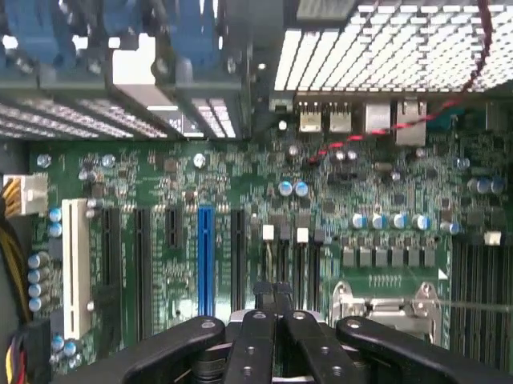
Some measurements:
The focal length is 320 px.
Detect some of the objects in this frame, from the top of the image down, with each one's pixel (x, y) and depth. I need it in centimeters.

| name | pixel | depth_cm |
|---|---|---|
| silver capacitor | [90, 176] | 19.8 |
| green circuit board | [171, 181] | 20.5 |
| silver capacitor | [478, 186] | 19.8 |
| white power connector | [34, 197] | 18.9 |
| silver capacitor | [92, 203] | 19.4 |
| blue expansion slot | [206, 214] | 19.8 |
| black memory slot | [238, 221] | 20.0 |
| black expansion slot | [174, 223] | 19.7 |
| black memory slot | [283, 246] | 20.3 |
| black expansion slot | [142, 250] | 19.8 |
| black memory slot | [264, 251] | 20.6 |
| black memory slot | [314, 252] | 20.5 |
| black memory slot | [299, 257] | 20.5 |
| silver capacitor | [40, 259] | 20.0 |
| white expansion slot | [76, 260] | 19.3 |
| silver capacitor | [34, 276] | 19.9 |
| silver capacitor | [35, 290] | 19.9 |
| black expansion slot | [107, 299] | 18.5 |
| silver capacitor | [36, 304] | 19.9 |

